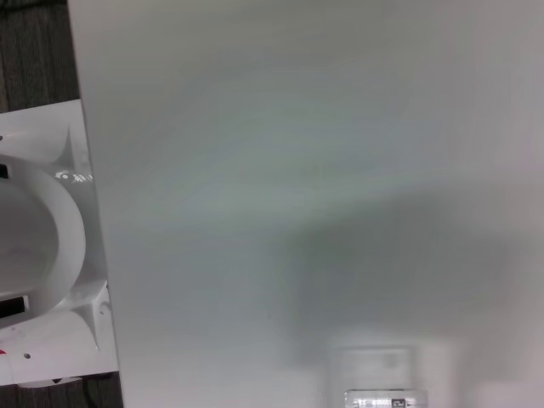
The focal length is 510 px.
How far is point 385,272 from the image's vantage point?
0.209m

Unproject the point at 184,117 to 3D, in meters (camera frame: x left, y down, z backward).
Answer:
(0.040, -0.037, -0.220)

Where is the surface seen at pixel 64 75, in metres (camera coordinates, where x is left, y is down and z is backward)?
(0.420, -0.256, -1.021)

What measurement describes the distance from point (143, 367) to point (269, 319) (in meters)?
0.057

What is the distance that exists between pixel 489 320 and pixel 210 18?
0.168 meters

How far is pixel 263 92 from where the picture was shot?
0.217 meters

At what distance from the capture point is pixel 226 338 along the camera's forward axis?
0.214 m

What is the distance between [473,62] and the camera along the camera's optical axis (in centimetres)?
20.9

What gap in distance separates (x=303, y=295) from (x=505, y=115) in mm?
108

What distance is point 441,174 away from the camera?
0.683 feet

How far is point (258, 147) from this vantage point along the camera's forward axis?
0.710 feet

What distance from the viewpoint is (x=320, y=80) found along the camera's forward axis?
215mm

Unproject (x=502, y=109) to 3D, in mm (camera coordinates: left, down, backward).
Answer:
(-89, -38, -207)

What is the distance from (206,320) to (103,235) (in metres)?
0.058

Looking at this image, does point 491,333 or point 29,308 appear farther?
point 29,308

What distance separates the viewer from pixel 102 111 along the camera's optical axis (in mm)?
225

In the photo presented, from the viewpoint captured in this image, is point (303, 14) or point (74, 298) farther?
point (74, 298)

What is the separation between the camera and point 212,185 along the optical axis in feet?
0.715

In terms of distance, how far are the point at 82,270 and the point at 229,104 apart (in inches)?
21.45

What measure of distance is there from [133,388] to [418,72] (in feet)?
0.578

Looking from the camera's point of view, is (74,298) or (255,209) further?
(74,298)
